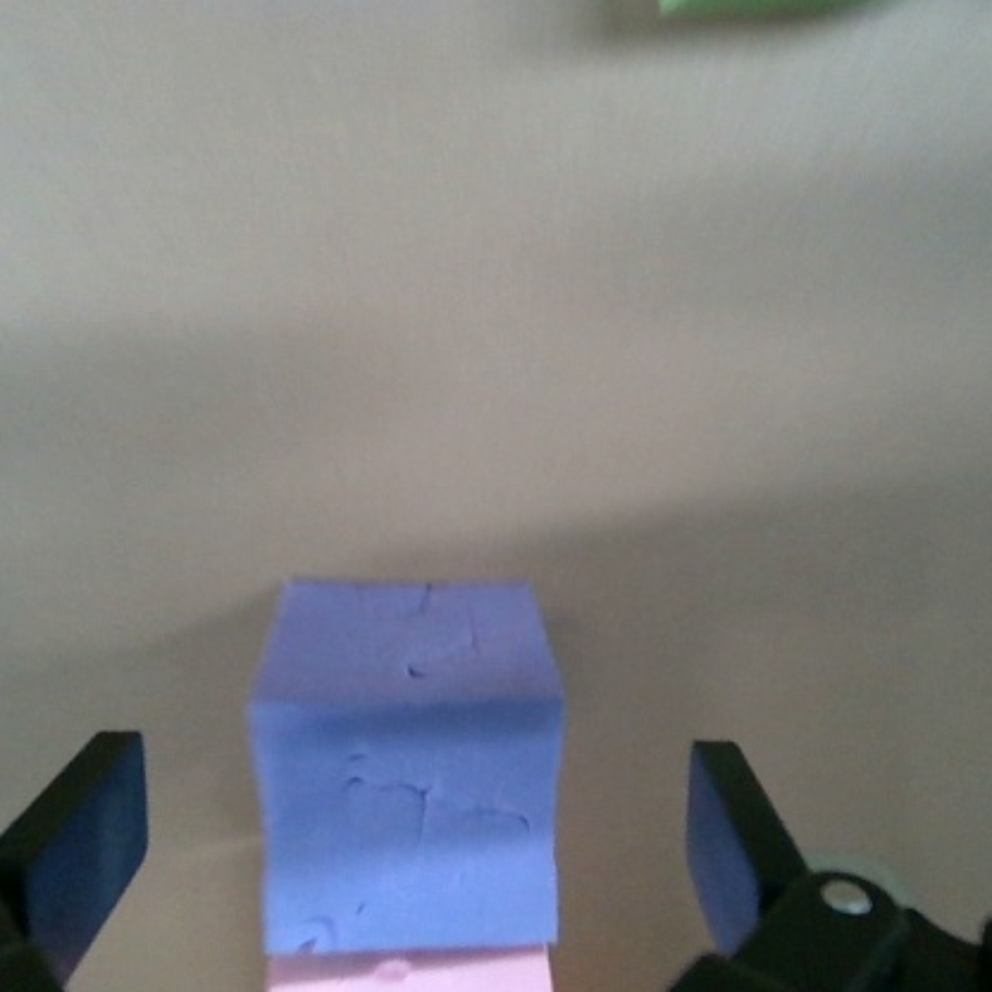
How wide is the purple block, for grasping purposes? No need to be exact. 57 millimetres
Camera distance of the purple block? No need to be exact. 175 millimetres
